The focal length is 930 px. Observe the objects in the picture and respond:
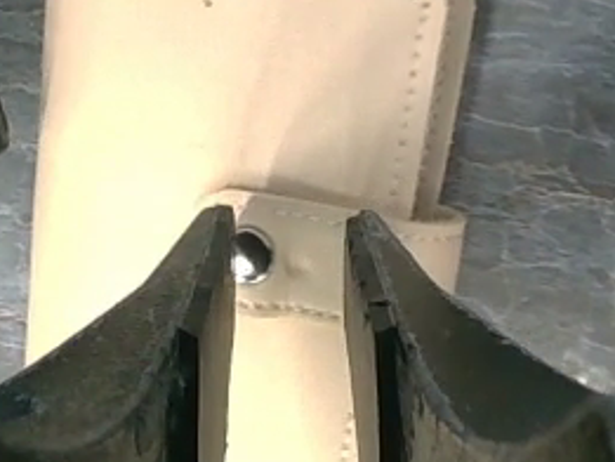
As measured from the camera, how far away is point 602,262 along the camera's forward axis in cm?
16.5

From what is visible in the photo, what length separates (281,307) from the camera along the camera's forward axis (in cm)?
16.5

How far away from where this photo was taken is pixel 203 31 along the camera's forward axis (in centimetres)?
15.8

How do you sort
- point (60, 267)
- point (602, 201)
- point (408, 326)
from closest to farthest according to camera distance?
1. point (408, 326)
2. point (602, 201)
3. point (60, 267)

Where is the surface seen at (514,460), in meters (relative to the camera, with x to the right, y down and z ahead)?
(0.010, 0.011, 0.044)

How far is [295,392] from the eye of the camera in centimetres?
17.0

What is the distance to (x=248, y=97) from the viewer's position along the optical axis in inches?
6.25

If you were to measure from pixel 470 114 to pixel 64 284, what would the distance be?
0.085 metres

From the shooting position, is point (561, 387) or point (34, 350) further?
point (34, 350)

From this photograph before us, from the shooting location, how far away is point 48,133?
178 millimetres

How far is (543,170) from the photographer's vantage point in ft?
0.533

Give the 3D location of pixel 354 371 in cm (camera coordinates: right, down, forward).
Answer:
(0.7, 2.0, 13.6)

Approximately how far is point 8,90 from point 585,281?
0.122 metres

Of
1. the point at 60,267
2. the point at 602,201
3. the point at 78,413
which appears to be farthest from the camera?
the point at 60,267

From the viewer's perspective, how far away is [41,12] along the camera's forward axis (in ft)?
0.602

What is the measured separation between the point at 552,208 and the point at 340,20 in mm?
51

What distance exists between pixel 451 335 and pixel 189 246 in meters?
0.047

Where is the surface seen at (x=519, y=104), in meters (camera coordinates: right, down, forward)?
(0.037, -0.022, 0.160)

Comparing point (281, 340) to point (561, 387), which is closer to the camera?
point (561, 387)

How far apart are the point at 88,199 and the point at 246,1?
50 millimetres

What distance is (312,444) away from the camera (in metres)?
0.172

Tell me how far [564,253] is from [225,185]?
0.062m

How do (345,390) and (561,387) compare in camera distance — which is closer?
(561,387)
